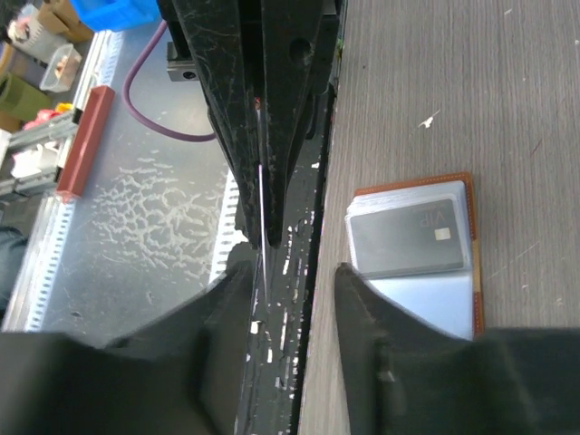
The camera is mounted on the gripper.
Q: Please determine how far apart the grey card at pixel (410, 239) and the light blue card at pixel (427, 304) are. Measure in metres. Number only.
A: 0.051
Q: How far away does the light blue card at pixel (427, 304) sit from the point where this was shot? Measure in metres. Number only.
A: 0.294
Q: Is the grey card at pixel (410, 239) out past 0.66 meters from the camera?
A: No
Q: Straight-line distance, the spot at pixel (40, 299) to the brown card holder at pixel (465, 178)? Measure in metres. Number only.
A: 0.645
Q: Range to the spot at pixel (122, 316)? Measure in metres. Number only.
A: 0.504
Q: Estimate the real-world distance between the spot at pixel (198, 134) and the spot at pixel (233, 72). Measure in metres. Number only.
A: 0.416
Q: Given the spot at pixel (132, 316) and the brown card holder at pixel (465, 178), return the one farther from the camera.
A: spot at pixel (132, 316)
